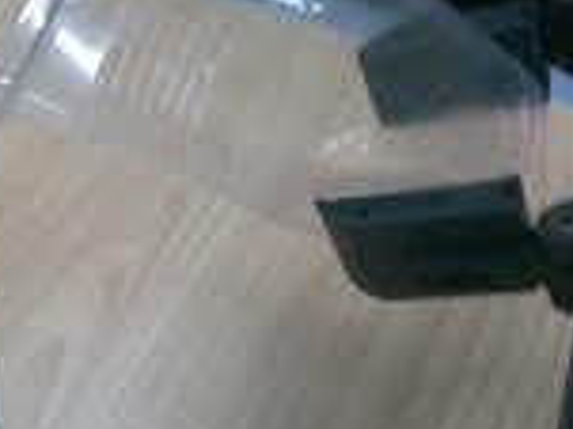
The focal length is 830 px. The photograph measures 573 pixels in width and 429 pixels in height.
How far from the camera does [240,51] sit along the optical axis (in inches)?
5.54

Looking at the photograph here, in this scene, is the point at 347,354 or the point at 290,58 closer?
the point at 290,58

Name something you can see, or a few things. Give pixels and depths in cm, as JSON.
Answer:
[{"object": "held cup", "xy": [252, 70], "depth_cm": 14.3}]

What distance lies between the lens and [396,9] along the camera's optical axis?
15.3cm

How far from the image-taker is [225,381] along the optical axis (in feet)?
0.880

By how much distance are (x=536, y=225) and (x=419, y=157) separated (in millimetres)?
26

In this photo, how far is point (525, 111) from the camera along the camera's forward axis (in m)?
0.168

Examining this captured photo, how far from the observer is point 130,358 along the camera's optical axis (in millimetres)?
270

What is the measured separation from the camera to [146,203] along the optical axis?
323 millimetres

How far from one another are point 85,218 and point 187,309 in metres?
0.060

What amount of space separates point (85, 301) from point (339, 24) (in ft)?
0.565

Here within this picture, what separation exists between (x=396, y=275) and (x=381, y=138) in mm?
27

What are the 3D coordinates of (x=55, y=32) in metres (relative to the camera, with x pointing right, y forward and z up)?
(-0.036, 0.128, 0.028)

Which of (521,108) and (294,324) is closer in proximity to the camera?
(521,108)

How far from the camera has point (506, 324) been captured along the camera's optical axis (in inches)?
11.70

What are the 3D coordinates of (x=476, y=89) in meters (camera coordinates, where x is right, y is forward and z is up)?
(0.035, 0.162, 0.023)

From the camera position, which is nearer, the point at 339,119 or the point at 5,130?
the point at 339,119

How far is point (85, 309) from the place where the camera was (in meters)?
0.283
